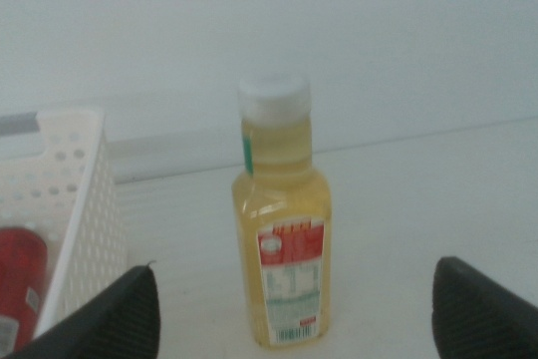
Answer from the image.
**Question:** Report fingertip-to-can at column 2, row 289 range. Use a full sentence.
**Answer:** The gap between the jaw tips and the can at column 2, row 289 is about 292 mm.

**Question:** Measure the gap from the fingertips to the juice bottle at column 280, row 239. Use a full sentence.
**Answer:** The gap between the jaw tips and the juice bottle at column 280, row 239 is about 152 mm.

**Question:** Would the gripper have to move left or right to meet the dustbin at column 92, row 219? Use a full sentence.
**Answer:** Relative to my fingers, the dustbin at column 92, row 219 is on my left.

